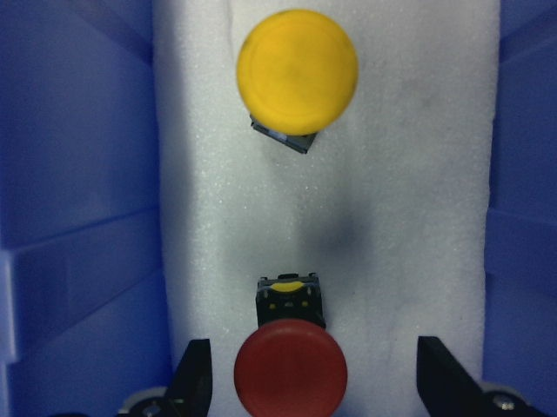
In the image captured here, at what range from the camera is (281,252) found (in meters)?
0.210

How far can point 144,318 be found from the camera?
0.192 meters

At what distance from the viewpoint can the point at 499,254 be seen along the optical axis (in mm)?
196

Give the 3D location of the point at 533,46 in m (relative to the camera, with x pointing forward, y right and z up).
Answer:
(0.173, 0.109, 0.071)

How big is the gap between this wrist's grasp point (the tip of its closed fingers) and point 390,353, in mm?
73

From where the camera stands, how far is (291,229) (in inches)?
8.22

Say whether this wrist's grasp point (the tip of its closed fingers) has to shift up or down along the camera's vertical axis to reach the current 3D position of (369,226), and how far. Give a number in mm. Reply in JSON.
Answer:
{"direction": "up", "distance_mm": 49}

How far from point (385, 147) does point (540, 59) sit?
0.074 m

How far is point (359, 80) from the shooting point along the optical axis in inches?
7.99

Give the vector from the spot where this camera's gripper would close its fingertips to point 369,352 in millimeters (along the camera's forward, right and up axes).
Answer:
(54, 34, -18)

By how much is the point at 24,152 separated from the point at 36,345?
0.055 m

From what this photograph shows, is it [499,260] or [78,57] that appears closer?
[78,57]

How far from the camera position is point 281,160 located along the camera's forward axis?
20.6 centimetres

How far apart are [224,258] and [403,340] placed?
0.341 ft

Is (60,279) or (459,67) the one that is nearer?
(60,279)

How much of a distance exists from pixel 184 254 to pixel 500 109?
17.6 cm

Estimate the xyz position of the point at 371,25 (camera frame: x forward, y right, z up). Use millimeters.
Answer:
(201, 45, 92)

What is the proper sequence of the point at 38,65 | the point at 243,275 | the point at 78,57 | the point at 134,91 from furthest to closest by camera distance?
the point at 243,275, the point at 134,91, the point at 78,57, the point at 38,65

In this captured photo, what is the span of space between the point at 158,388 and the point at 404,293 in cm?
13.5

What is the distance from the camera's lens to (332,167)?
0.206 metres

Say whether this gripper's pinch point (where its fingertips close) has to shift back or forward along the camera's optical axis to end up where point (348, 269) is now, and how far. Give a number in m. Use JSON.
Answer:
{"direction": "forward", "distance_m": 0.050}

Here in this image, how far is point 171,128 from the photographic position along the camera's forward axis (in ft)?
0.678

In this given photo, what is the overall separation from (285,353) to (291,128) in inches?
2.94

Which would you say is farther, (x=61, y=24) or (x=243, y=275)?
(x=243, y=275)

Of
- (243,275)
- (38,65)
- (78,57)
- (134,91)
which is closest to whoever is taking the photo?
(38,65)

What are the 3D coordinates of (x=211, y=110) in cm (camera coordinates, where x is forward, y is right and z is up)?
(20.5, -3.5, 5.1)

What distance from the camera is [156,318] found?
0.205 m
